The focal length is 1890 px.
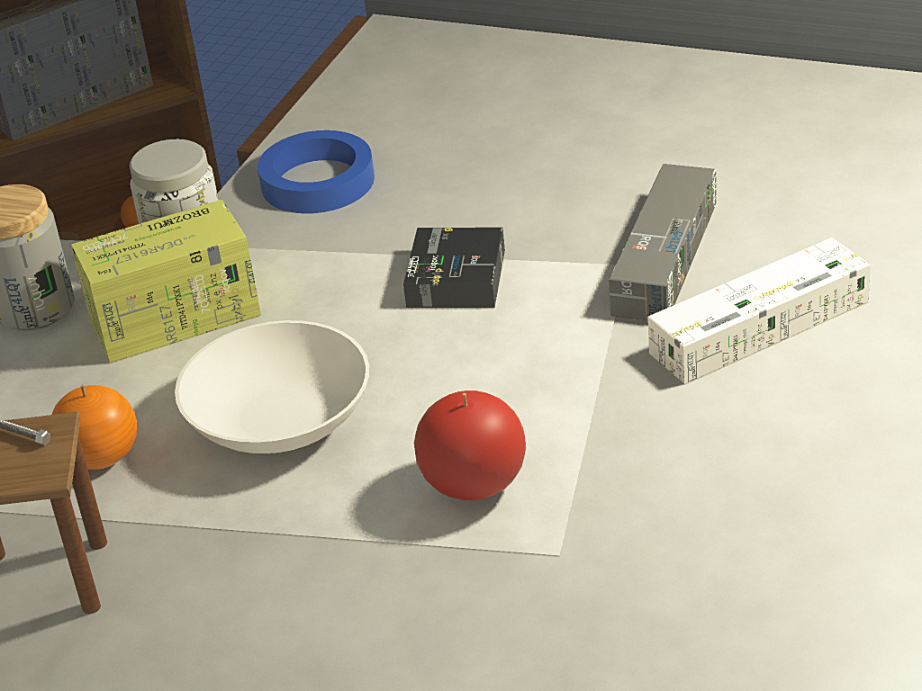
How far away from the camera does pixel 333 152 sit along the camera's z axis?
1763 millimetres

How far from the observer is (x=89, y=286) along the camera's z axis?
150.5 cm

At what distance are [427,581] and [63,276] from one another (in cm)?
46.8

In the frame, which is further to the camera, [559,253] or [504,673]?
[559,253]

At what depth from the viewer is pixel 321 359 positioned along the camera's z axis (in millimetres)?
1494

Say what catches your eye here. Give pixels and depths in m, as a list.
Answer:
- box (758, 309): 1.464 m

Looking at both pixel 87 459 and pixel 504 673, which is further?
pixel 87 459

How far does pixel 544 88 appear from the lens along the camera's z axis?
184.2 centimetres

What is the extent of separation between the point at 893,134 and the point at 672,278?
0.332 metres

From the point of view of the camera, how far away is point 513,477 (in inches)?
53.27

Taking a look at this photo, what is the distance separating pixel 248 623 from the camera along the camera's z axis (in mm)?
1294

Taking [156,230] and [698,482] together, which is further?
[156,230]

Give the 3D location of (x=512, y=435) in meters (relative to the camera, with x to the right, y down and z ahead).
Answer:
(0.037, 0.063, 1.340)

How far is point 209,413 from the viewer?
146.0cm

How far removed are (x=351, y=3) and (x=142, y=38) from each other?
3.123 ft

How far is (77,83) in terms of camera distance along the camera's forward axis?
3.134 meters

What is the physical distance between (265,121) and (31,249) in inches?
68.49

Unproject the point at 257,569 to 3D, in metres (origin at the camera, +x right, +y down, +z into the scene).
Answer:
(-0.144, 0.158, 1.337)
